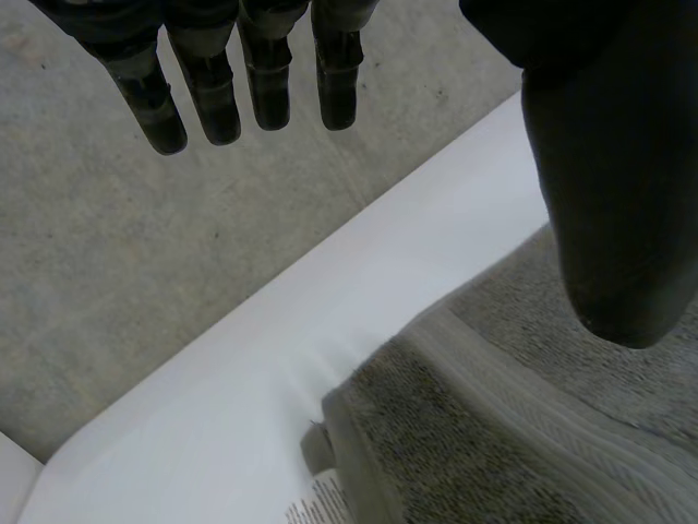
**Which of these two is further from the camera: the spot at pixel (7,290), the spot at pixel (514,107)?**
The spot at pixel (514,107) is more distant.

**How far back from the lens is the spot at pixel (183,314)?**
605 millimeters or so.

**Depth to the spot at pixel (86,150), please.**
Roughly 528 millimeters.

**From the camera's point of view, which is nearer: the spot at pixel (249,186) or the spot at pixel (221,345)?**
The spot at pixel (221,345) is nearer.

**What is the distance between the camera and the spot at pixel (268,300)?**
Its depth is about 573 millimeters.

